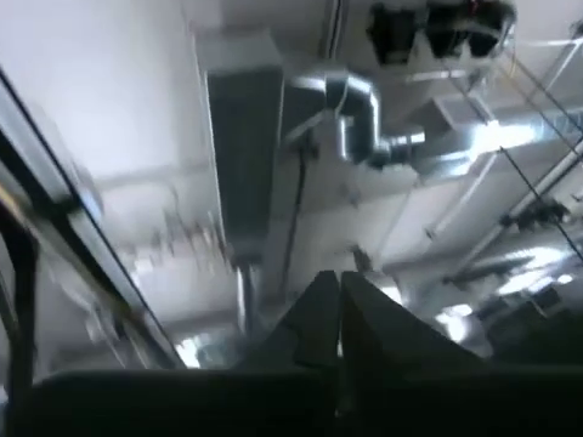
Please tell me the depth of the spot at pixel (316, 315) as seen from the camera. approx. 7.5 centimeters
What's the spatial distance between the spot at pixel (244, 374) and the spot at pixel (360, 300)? approx. 5.3 centimeters
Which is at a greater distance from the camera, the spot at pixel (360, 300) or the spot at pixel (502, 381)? the spot at pixel (360, 300)
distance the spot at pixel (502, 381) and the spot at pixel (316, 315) approx. 4.3 centimeters
